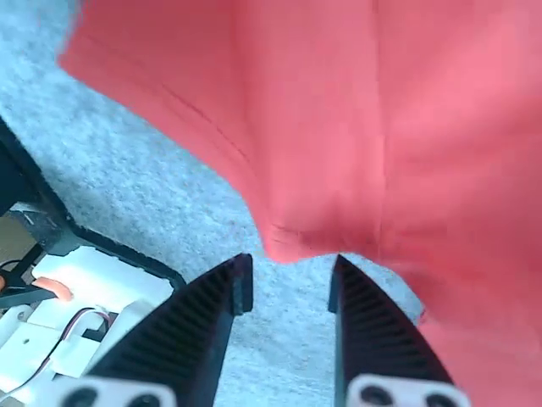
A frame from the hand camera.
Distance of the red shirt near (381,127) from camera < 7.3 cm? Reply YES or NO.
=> NO
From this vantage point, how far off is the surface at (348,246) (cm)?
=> 14.8 cm
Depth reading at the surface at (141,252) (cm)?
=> 21.0 cm
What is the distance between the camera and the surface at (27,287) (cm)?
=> 22.2 cm
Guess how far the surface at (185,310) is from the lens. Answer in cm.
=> 10.0 cm
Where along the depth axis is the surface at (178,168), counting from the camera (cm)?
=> 15.7 cm
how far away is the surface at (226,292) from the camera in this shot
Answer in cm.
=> 11.1 cm
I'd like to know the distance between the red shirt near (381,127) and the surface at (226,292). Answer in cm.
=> 6.7 cm
